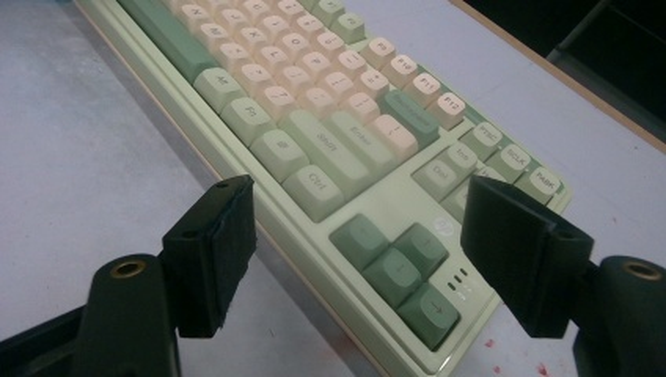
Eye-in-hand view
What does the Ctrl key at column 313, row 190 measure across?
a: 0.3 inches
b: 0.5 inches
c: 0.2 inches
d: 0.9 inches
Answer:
d
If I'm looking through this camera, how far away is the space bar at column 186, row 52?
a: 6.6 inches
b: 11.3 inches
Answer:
a
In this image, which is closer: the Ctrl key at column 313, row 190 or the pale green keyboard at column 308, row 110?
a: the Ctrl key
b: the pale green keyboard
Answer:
a
